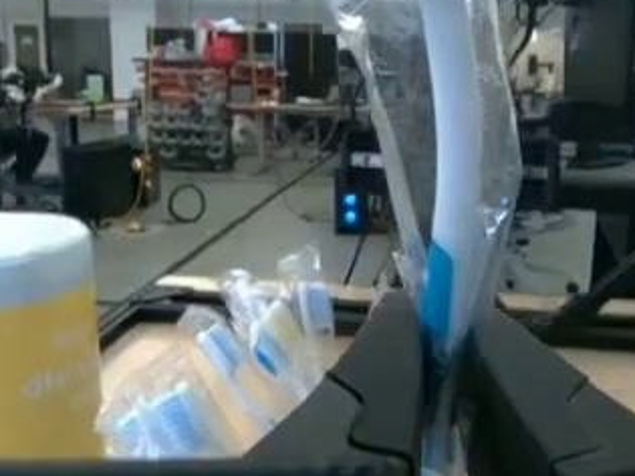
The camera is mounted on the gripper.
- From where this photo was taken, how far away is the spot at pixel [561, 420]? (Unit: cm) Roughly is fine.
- 6 centimetres
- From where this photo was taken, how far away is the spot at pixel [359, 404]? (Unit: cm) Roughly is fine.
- 7 centimetres
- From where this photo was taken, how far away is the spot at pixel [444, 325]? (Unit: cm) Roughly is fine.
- 9 centimetres
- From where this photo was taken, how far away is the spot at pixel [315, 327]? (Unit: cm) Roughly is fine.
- 37 centimetres
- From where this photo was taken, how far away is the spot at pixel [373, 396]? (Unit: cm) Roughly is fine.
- 7 centimetres
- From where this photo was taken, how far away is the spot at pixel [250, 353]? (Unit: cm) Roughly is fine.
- 36 centimetres
